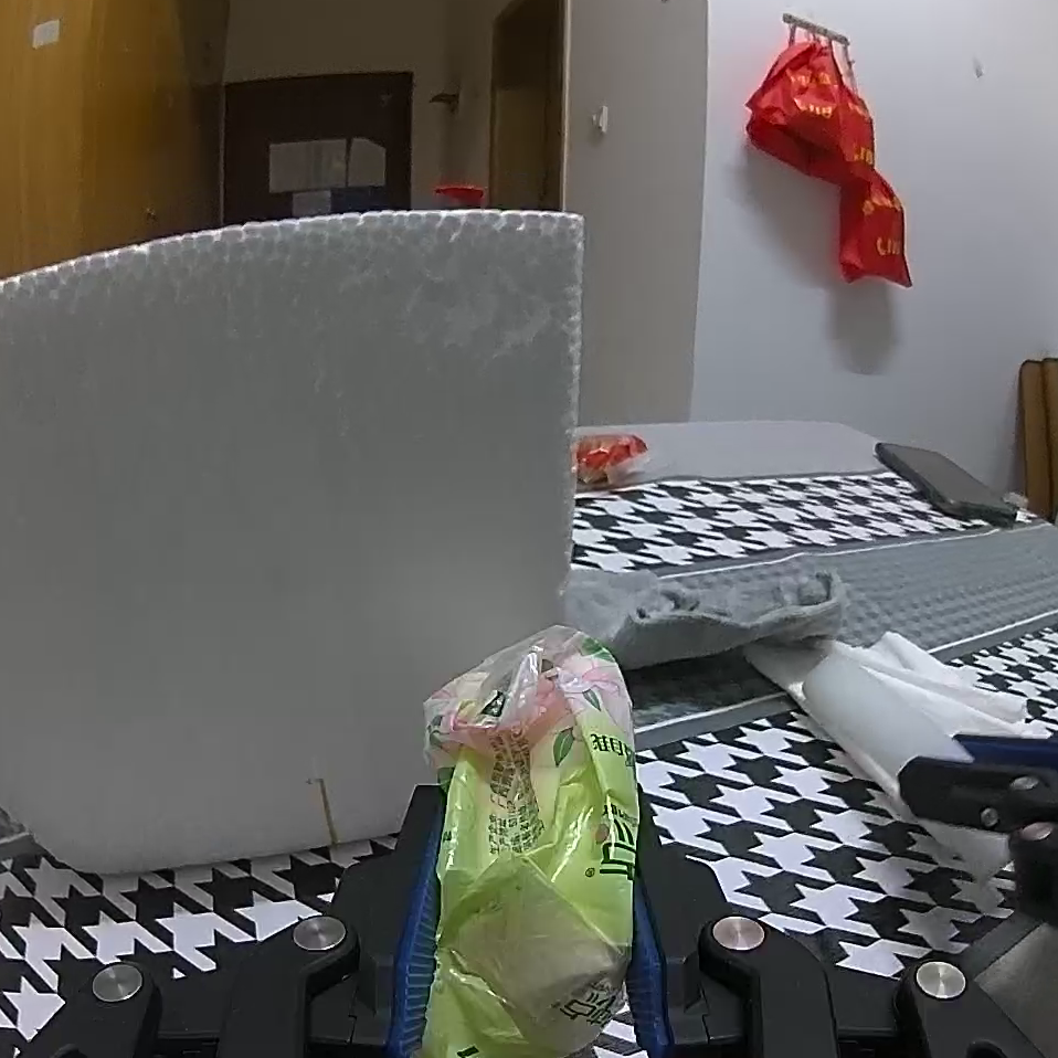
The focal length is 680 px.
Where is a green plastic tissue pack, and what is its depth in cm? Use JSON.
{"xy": [529, 739], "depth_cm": 11.1}
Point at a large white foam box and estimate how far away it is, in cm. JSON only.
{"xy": [198, 505], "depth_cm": 12.6}
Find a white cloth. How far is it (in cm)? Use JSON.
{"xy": [891, 705], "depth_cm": 20.9}
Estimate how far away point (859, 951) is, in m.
0.153
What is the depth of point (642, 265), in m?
1.496
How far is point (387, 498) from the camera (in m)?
0.139
